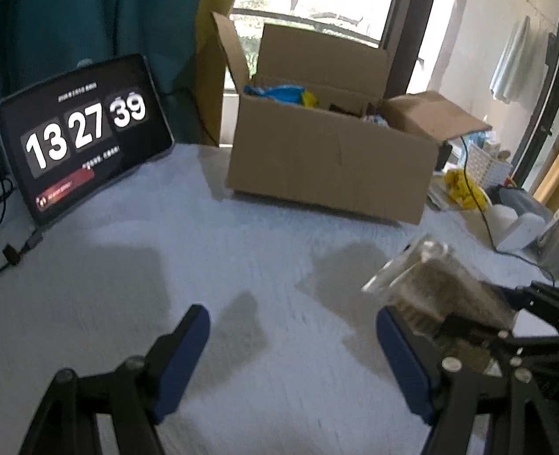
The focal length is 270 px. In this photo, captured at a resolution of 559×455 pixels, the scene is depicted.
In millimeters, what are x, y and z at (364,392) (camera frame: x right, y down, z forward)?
(67, 130, 178)

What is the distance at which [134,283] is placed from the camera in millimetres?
217

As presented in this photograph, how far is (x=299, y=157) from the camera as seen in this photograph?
0.977 feet

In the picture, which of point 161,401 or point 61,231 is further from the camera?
point 61,231

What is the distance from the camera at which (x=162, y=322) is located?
0.644 ft

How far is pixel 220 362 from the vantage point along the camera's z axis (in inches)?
7.16

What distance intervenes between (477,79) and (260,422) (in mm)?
2708

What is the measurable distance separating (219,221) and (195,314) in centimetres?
20.9

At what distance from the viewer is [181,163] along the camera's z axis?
386mm

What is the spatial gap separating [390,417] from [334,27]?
213.9cm

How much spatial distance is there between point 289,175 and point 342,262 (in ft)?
0.375

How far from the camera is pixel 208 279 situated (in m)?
0.241

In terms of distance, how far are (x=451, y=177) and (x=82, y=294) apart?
547 millimetres

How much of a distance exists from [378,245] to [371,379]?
0.180 m

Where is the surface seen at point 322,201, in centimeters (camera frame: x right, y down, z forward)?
(5.1, -3.2, 32.0)

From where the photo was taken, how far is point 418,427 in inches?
6.01

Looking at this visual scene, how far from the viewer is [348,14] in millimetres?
1497

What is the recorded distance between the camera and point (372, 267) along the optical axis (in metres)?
0.293

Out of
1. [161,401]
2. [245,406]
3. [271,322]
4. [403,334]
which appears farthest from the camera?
[271,322]

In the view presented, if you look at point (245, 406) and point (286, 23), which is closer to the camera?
point (245, 406)

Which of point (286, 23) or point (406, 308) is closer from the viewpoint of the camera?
point (406, 308)

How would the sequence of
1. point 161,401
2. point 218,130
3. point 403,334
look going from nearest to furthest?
point 161,401 < point 403,334 < point 218,130

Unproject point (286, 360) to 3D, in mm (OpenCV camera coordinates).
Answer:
(5, 104, 194)
